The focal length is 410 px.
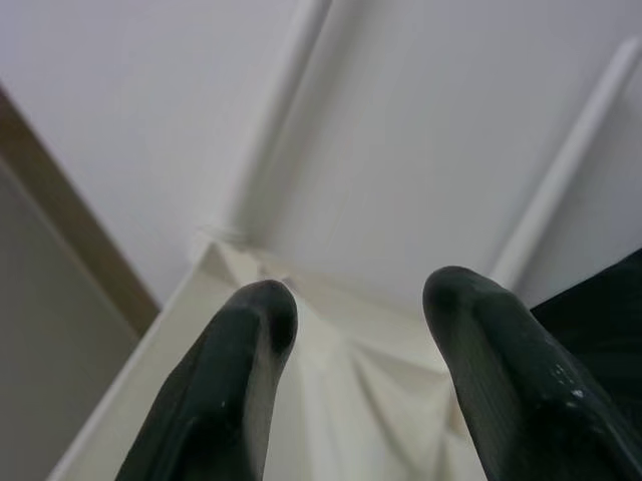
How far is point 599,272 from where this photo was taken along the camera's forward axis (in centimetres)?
48.1

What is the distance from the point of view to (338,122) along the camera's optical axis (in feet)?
1.390

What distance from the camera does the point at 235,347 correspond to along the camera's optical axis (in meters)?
0.066

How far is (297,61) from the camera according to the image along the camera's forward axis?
1.335 ft

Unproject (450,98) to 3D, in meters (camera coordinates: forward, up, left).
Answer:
(0.411, 0.146, -0.128)

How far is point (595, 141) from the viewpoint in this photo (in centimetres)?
44.0

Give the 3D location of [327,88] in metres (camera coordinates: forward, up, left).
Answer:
(0.418, 0.158, -0.002)

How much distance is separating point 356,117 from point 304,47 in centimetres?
8.6

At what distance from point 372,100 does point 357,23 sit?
77 millimetres

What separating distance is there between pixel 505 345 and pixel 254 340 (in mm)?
42

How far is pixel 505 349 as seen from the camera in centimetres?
6.5

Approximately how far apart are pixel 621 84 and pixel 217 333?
0.518 metres

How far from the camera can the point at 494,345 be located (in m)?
0.068

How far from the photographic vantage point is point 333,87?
0.417 meters

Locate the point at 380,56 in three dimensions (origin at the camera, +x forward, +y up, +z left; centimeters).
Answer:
(41.2, 18.9, -5.6)

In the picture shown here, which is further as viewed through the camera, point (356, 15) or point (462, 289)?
point (356, 15)

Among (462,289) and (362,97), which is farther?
(362,97)

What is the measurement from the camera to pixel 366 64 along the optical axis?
413mm

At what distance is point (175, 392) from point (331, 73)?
1.326ft

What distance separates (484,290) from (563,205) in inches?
17.61
